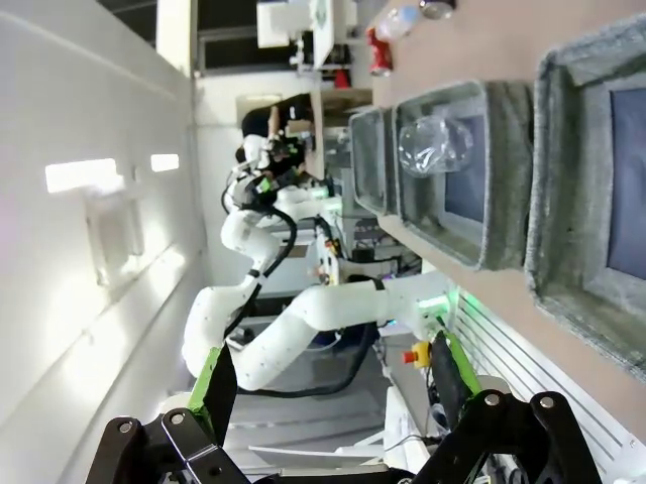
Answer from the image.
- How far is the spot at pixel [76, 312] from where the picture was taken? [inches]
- 84 in.
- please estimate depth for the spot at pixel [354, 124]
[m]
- 0.92 m.
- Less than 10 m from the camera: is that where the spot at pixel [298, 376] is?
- Yes.
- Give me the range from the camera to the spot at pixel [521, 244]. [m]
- 0.38 m.
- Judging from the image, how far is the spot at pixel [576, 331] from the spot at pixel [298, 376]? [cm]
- 464 cm.
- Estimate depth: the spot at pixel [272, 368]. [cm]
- 90 cm.
